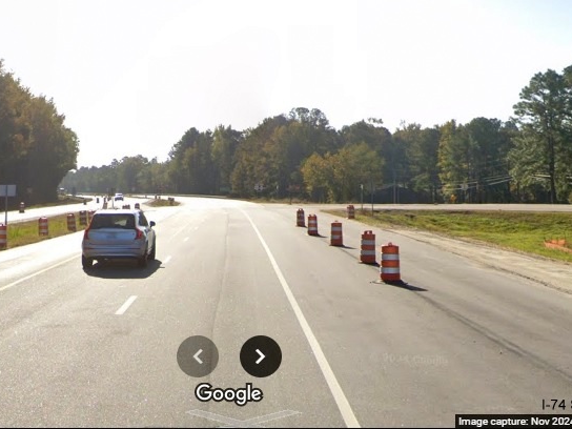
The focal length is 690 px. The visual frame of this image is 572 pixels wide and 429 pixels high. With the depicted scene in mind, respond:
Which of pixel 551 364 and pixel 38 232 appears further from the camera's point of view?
pixel 38 232

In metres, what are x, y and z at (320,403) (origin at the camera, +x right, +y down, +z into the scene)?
(0.34, 1.86, 6.78)

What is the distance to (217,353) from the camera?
9.00 metres

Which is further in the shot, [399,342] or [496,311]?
[496,311]

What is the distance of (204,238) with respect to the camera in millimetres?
33709

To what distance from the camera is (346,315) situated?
1212 cm

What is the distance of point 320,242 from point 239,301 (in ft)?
58.1

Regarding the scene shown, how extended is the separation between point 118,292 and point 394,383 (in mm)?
8996

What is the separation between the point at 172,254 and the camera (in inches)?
974

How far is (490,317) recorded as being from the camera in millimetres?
12345

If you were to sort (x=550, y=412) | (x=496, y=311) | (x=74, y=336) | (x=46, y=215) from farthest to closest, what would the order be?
1. (x=46, y=215)
2. (x=496, y=311)
3. (x=74, y=336)
4. (x=550, y=412)

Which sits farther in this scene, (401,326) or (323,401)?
(401,326)

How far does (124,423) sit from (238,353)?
299cm

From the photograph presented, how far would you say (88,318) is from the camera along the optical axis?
467 inches

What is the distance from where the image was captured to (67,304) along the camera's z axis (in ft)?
44.2

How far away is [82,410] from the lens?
21.4ft

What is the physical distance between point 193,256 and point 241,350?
50.0ft

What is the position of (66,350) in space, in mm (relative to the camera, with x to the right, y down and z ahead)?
(-2912, 1810, 9235)

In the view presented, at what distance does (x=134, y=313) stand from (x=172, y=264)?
9.14 m

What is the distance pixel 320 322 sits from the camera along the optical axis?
37.6 ft

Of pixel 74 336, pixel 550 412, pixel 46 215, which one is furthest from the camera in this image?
pixel 46 215

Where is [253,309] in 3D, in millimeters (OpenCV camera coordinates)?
(-586, 1745, 12652)

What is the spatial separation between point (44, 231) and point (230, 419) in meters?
32.7
